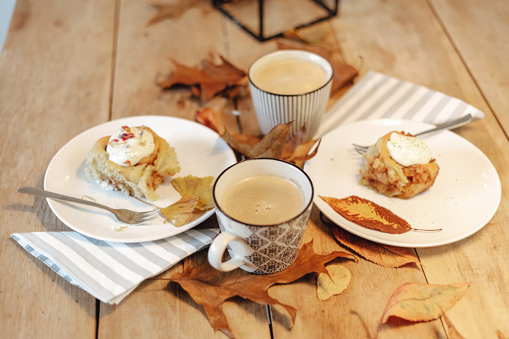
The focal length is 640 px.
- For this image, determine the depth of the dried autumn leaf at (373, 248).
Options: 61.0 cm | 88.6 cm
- 61.0 cm
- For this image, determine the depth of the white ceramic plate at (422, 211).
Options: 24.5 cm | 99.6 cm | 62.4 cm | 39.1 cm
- 62.4 cm
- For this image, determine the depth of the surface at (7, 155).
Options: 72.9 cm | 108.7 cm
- 72.9 cm
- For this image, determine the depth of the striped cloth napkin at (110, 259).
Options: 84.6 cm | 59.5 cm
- 59.5 cm
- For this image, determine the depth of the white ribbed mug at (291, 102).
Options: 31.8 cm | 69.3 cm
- 69.3 cm
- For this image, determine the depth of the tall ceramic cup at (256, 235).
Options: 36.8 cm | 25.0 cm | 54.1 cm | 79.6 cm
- 54.1 cm
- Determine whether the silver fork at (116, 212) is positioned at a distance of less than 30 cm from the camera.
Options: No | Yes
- No
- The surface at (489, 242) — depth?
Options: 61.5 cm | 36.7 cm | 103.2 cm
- 61.5 cm
